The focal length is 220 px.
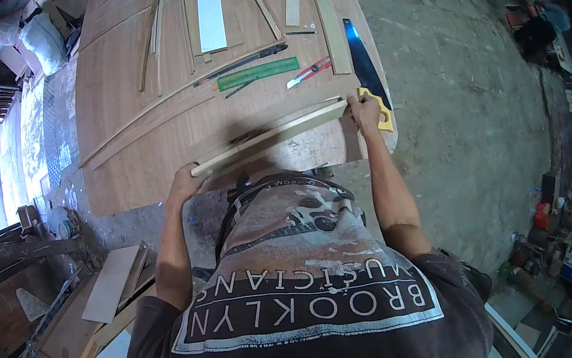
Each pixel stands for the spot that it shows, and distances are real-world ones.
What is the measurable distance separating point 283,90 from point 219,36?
0.895 feet

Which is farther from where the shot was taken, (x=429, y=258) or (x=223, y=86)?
(x=223, y=86)

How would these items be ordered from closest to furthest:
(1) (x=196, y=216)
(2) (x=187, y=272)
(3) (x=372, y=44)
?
(2) (x=187, y=272) → (3) (x=372, y=44) → (1) (x=196, y=216)

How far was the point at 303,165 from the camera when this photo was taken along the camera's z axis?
667 mm

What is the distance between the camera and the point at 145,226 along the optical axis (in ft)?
4.862

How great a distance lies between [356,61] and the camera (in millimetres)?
624

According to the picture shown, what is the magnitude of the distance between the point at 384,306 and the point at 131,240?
1951mm

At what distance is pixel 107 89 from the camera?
622 millimetres

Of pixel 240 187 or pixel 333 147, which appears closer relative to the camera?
pixel 240 187

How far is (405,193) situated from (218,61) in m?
0.636

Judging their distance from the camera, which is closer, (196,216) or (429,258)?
(429,258)

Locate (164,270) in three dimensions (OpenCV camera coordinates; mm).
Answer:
(-244, 182, 373)

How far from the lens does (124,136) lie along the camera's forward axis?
0.644 m

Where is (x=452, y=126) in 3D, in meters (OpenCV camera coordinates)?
(1.393, -0.457, 1.443)

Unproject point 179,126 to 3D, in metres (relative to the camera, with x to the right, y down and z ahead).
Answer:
(-0.341, -0.173, 0.644)

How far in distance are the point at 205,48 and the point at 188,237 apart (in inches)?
54.75

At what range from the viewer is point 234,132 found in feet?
2.095

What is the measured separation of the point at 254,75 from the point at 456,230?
6.895ft

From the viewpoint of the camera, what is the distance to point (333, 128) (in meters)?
0.659

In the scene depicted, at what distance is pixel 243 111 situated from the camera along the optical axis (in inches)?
25.15

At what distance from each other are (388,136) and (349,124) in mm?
140

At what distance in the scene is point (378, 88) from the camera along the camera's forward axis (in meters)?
0.630

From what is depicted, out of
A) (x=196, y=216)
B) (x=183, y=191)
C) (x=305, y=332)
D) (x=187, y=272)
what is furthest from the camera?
(x=196, y=216)
